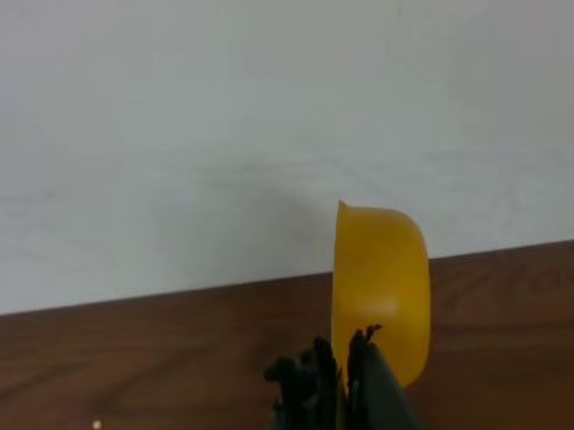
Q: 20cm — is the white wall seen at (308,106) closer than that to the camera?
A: no
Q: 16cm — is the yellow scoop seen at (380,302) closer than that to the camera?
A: yes
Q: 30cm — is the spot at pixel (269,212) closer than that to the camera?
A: no
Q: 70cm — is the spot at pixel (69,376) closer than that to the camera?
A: yes
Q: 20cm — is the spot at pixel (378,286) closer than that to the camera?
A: yes
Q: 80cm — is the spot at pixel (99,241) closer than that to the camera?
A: yes
